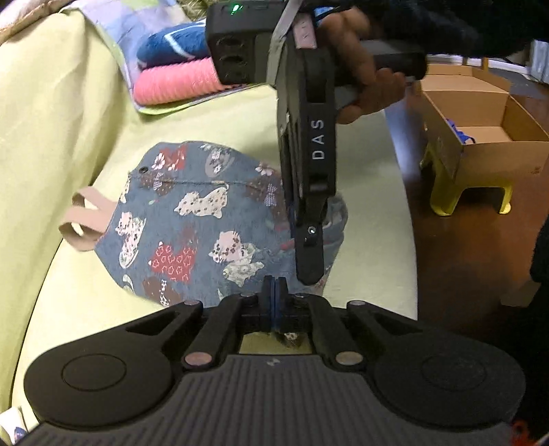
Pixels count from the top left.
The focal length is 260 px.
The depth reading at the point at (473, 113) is 48 cm.
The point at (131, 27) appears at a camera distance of 42 cm.
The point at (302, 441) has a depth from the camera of 3 cm.
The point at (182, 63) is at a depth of 45 cm.
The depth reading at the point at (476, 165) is 40 cm.
